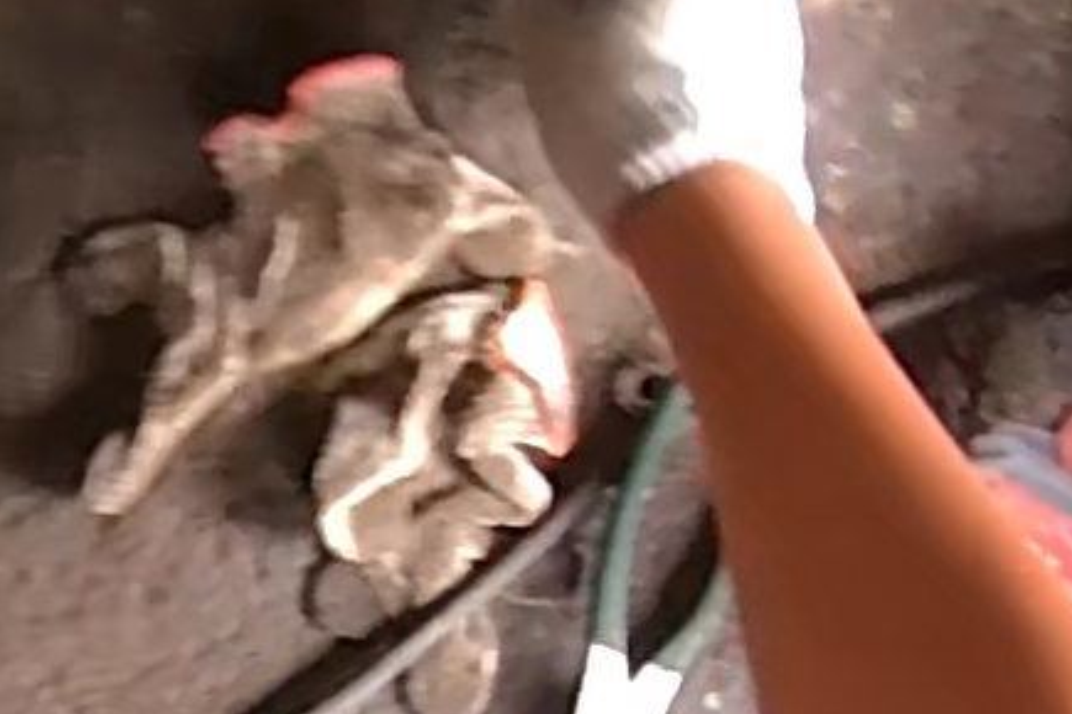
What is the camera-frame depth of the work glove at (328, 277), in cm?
58.0
